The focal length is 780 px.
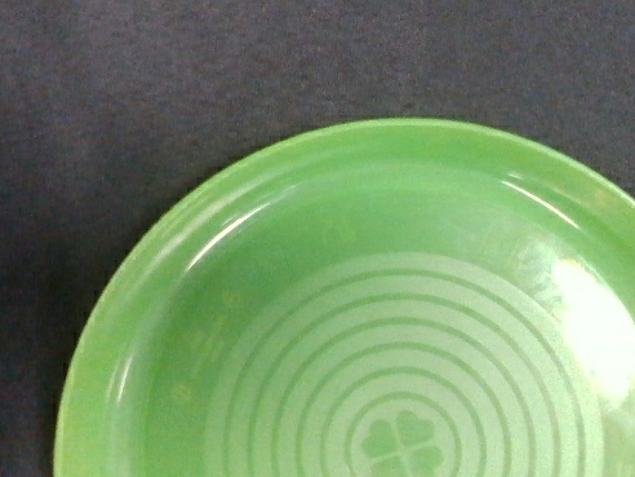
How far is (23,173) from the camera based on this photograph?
0.771ft

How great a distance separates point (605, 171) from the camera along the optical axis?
224 millimetres

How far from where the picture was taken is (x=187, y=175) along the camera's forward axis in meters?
0.23

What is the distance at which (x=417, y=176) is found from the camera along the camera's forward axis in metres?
0.22

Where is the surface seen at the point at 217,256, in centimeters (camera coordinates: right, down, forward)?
(-2.9, 0.5, 22.7)

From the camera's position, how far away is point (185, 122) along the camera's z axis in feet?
0.76

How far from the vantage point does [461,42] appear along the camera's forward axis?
226mm

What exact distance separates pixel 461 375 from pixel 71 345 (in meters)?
0.11

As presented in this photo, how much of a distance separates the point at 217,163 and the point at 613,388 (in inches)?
5.19

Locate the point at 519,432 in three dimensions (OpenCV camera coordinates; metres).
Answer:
(0.059, 0.056, 0.226)

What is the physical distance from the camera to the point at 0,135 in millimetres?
235

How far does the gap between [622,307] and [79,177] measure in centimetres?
16.2

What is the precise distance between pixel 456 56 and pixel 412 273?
6.4 cm

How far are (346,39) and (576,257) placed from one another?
0.09 meters

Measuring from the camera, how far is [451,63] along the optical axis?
22.7 cm

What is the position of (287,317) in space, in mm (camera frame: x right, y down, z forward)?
(-9, 23, 230)

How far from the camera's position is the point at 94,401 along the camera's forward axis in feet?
0.72

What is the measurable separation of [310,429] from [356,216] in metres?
0.06
